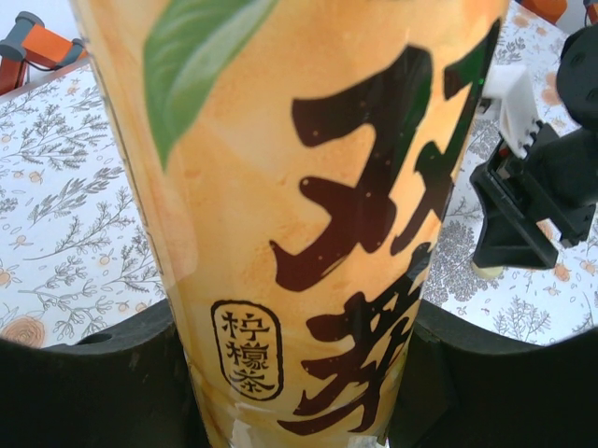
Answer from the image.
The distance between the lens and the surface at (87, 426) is 53 mm.
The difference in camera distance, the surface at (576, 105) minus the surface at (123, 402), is 137 mm.
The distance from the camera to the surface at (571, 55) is 205 mm.
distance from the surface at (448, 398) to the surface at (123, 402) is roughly 58 mm
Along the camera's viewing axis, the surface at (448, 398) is 68 mm out.
